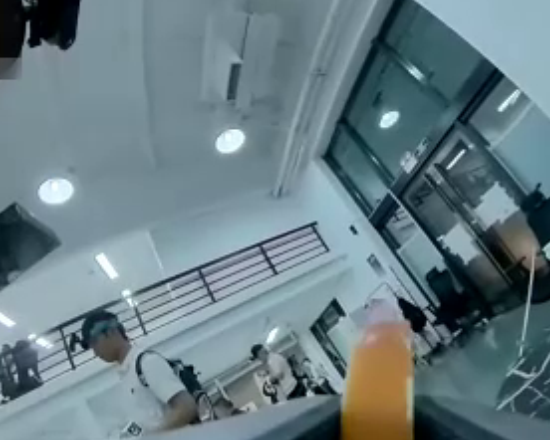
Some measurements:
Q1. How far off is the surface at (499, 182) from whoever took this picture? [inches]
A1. 117.7in

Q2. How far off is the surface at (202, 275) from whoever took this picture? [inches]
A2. 203.6in

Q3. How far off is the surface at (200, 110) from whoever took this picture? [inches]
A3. 199.2in

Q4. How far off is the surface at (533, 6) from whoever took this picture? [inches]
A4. 73.8in

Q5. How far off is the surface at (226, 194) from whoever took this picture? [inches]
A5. 241.5in

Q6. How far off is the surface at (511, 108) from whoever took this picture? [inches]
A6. 104.3in

